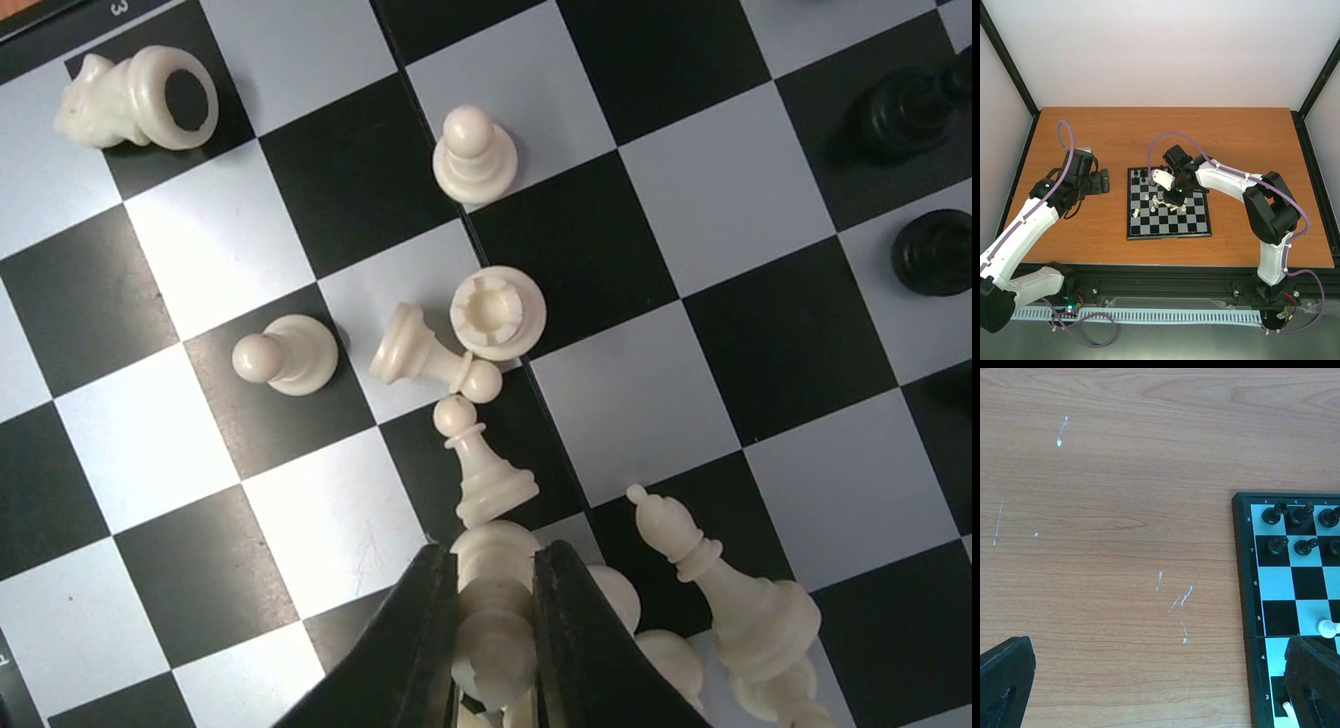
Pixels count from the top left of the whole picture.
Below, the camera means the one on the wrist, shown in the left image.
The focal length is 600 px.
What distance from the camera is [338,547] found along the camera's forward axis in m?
0.12

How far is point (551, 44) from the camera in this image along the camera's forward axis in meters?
0.11

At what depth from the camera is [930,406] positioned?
11.2 cm

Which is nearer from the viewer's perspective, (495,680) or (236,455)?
(495,680)

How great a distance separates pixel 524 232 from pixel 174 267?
0.237 feet

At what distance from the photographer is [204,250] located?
0.12 m

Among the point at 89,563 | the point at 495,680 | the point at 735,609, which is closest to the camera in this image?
the point at 495,680

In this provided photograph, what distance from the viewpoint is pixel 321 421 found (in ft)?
0.40

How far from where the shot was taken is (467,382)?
11.2 centimetres

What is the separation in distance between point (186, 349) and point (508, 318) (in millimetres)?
68

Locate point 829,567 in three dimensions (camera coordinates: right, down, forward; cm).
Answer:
(6.7, 4.0, 11.5)

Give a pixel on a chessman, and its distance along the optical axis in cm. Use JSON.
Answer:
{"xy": [494, 584], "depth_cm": 8.6}

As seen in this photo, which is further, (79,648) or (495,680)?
(79,648)

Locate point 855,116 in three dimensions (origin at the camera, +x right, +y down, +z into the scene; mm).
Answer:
(69, -46, 110)

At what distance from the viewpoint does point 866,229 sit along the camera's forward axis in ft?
0.37

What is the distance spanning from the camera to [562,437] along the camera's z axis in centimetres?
11.8

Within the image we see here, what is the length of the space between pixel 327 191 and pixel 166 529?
0.258 feet

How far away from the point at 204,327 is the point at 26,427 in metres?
0.05

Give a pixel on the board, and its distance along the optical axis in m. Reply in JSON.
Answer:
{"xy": [729, 200], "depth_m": 0.113}
